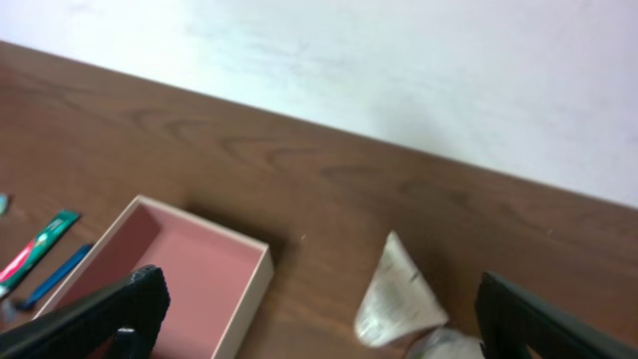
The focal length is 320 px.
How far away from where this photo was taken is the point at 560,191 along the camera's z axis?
547 millimetres

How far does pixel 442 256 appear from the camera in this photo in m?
0.48

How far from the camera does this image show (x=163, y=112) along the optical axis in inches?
25.03

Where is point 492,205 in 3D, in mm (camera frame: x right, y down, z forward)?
(291, 46, 528)

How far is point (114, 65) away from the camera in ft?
2.29

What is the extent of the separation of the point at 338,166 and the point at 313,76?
0.523 ft

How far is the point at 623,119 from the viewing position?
0.43 meters

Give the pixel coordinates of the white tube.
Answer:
(400, 293)

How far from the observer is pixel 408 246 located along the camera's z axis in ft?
1.59

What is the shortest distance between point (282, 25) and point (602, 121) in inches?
18.85

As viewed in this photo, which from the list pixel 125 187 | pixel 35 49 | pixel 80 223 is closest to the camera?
pixel 80 223

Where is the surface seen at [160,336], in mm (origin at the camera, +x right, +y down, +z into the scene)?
(-196, 200, 405)

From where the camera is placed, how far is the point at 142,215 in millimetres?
432

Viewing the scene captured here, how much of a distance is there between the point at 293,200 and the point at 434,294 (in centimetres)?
24.8

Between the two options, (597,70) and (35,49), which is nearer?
(597,70)

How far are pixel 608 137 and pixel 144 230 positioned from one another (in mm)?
673

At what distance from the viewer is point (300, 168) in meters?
0.56

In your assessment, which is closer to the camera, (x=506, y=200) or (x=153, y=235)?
(x=153, y=235)
